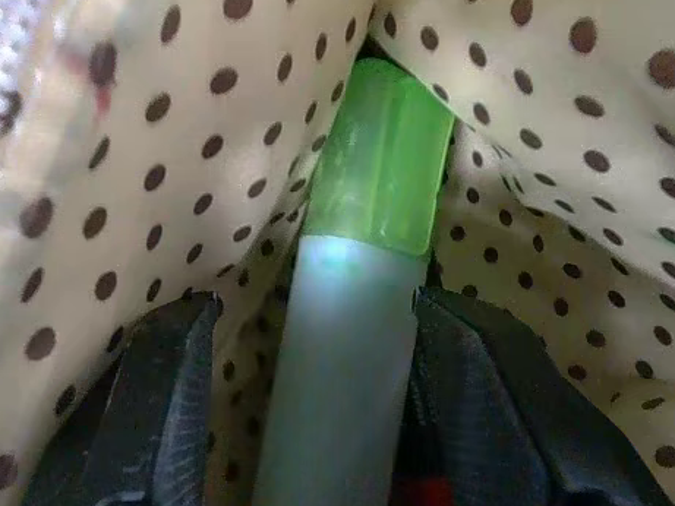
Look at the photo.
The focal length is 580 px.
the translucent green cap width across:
2.4cm
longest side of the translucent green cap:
3.4cm
